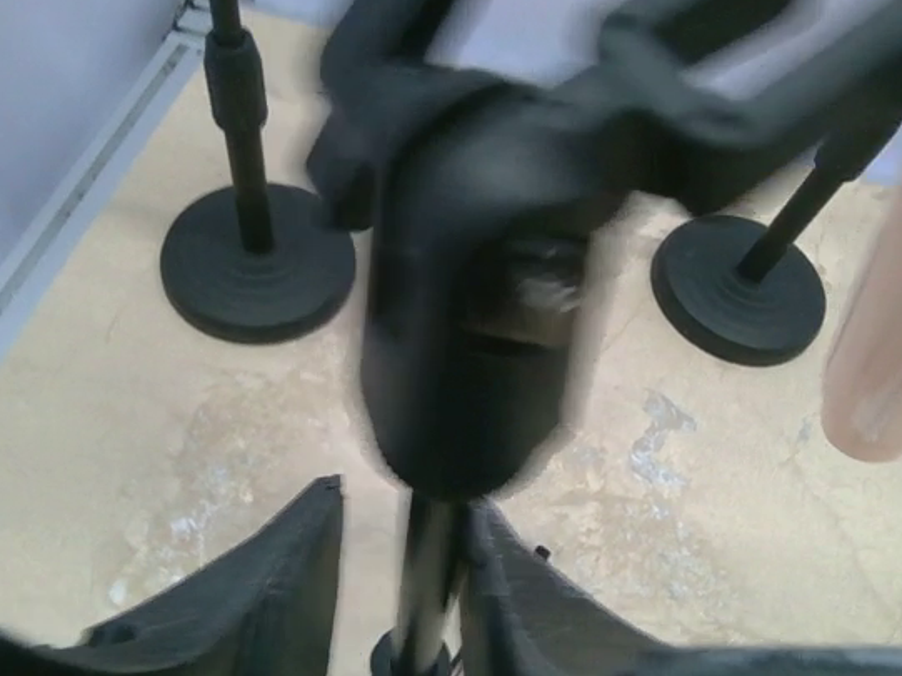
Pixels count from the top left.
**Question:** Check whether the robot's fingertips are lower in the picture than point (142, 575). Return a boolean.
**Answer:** False

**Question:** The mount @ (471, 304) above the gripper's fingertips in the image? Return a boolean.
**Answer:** True

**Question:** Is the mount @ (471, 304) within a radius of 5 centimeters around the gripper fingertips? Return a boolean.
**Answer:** False

